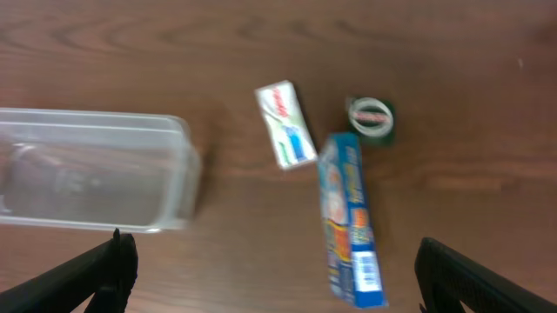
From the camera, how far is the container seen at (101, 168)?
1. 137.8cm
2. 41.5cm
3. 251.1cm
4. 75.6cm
2
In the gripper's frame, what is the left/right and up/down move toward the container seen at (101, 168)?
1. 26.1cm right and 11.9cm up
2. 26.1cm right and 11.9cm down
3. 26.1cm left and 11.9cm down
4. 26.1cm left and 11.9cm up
3
